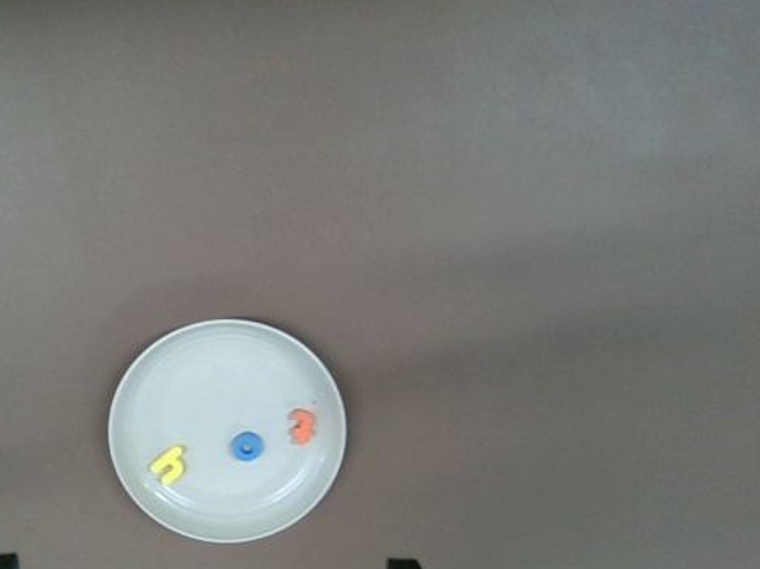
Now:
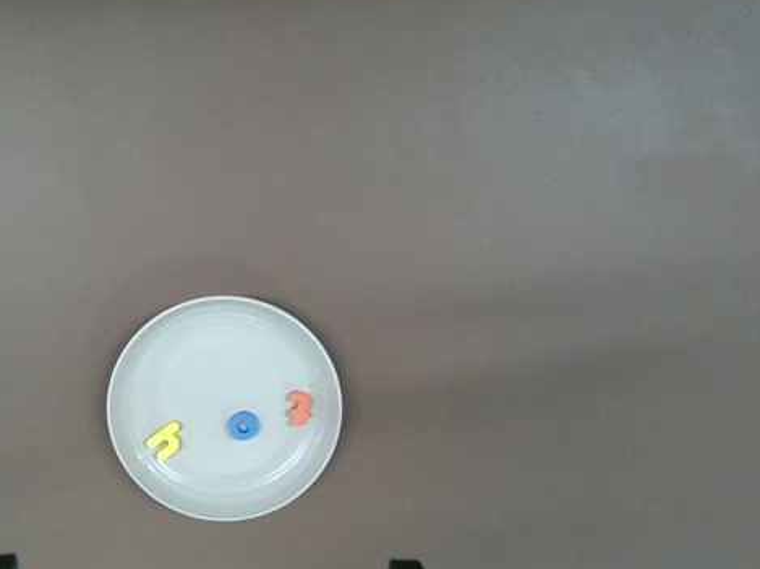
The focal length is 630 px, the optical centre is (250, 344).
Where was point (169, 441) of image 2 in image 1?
[173, 465]
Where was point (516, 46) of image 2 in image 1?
[509, 53]
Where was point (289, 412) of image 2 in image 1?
[292, 431]
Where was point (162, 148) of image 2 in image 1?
[153, 171]
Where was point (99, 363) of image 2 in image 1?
[99, 390]
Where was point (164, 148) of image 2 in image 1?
[155, 171]
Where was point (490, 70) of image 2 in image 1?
[483, 78]
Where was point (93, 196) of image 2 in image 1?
[85, 223]
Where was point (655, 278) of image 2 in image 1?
[656, 281]
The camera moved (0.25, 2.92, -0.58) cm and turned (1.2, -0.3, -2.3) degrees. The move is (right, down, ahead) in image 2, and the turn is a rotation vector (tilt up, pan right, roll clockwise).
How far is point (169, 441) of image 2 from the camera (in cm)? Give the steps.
In image 1: (173, 465)
Lens distortion: small
Corrected for the turn = (173, 465) rotated by (-1.2, 0.3, 2.3) degrees = (171, 476)
Parallax in y = 476 - 441 = 35 px
Pixels from centre = 476 - 344 = 132 px
Depth = (focal length · move down - pixels from centre · move ahead) / parallax = (630 · 2.92 - 132 · (-0.58)) / 35 = (1839.6 - (-76.56)) / 35 = 1916.16 / 35 = 54.7 cm
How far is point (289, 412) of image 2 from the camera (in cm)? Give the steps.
In image 1: (292, 431)
Lens distortion: small
Corrected for the turn = (292, 431) rotated by (-1.2, 0.3, 2.3) degrees = (292, 446)
Parallax in y = 446 - 412 = 34 px
Pixels from centre = 446 - 344 = 102 px
Depth = (focal length · move down - pixels from centre · move ahead) / parallax = (630 · 2.92 - 102 · (-0.58)) / 34 = (1839.6 - (-59.16)) / 34 = 1898.76 / 34 = 55.8 cm
